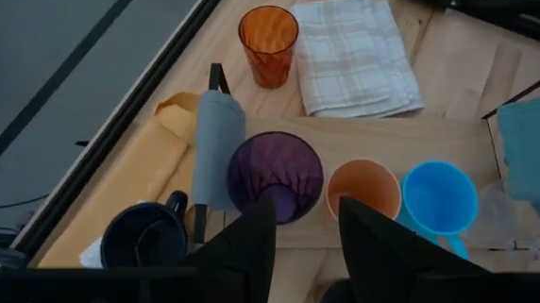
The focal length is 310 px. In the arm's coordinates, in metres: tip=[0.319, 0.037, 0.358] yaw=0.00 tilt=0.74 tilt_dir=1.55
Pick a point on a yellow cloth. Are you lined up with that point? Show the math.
Yellow cloth: pixel (142, 191)
Going straight down, the gripper lands at: (288, 270)
Offset right in the image ≈ -0.227 m
Offset up in the image ≈ 0.115 m
Image right, in the arm's axes = (cos(yaw), sin(yaw)) = (cos(0.00), sin(0.00)) = (1.000, 0.000)
Image up, in the arm's axes = (-sin(yaw), cos(yaw)) = (0.000, 1.000)
Move = offset right × image right + offset up × image up = -0.227 × (1.000, 0.000) + 0.115 × (0.000, 1.000) = (-0.227, 0.115) m
Goal = tip + move = (0.319, 0.037) + (-0.227, 0.115) = (0.092, 0.152) m
Distance to move = √((-0.227)² + 0.115²) = 0.254 m
Lined up (within 0.02 m)? 0.254 ≥ 0.02, so no
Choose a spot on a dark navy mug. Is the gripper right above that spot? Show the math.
Dark navy mug: pixel (143, 237)
Going straight down, the gripper lands at: (288, 270)
Offset right in the image ≈ -0.214 m
Offset up in the image ≈ 0.044 m
Image right, in the arm's axes = (cos(yaw), sin(yaw)) = (cos(0.00), sin(0.00)) = (1.000, 0.000)
Image up, in the arm's axes = (-sin(yaw), cos(yaw)) = (0.000, 1.000)
Move = offset right × image right + offset up × image up = -0.214 × (1.000, 0.000) + 0.044 × (0.000, 1.000) = (-0.214, 0.044) m
Goal = tip + move = (0.319, 0.037) + (-0.214, 0.044) = (0.105, 0.081) m
Distance to move = √((-0.214)² + 0.044²) = 0.218 m
Lined up (within 0.02 m)? 0.218 ≥ 0.02, so no
